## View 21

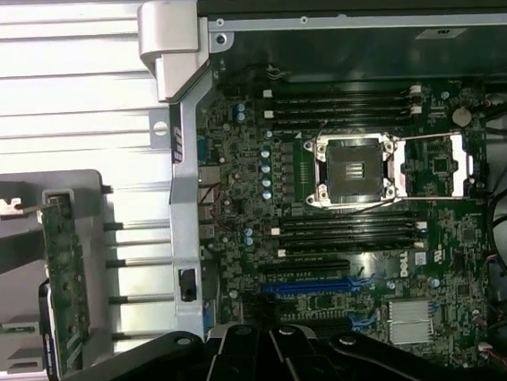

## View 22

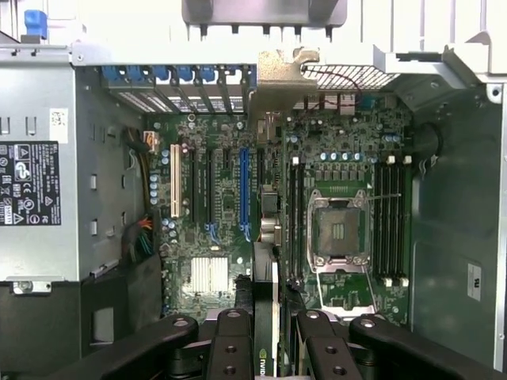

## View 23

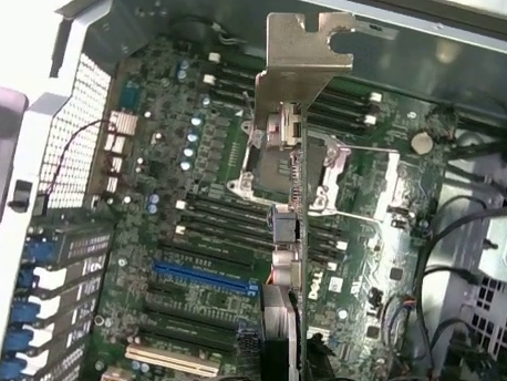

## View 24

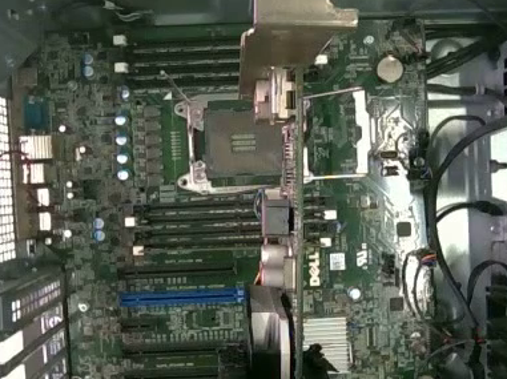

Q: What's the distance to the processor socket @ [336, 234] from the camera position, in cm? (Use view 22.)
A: 38.3
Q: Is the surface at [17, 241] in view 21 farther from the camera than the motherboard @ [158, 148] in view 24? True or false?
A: False
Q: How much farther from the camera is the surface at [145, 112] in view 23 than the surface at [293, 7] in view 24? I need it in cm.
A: 28.7
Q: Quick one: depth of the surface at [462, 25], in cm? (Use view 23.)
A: 25.7
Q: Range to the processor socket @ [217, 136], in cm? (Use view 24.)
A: 40.1
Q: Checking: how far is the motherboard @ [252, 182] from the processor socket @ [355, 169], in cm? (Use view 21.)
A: 10.5
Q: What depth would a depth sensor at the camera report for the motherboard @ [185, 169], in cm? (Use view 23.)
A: 39.7
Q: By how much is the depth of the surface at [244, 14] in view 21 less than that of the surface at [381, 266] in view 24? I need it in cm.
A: 19.6
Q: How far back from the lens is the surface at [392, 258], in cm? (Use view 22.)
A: 38.3
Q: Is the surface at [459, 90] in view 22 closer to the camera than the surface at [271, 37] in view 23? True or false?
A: False
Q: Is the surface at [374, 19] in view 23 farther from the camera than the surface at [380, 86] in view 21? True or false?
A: False
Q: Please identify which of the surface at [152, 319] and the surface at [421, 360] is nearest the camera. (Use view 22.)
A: surface at [421, 360]
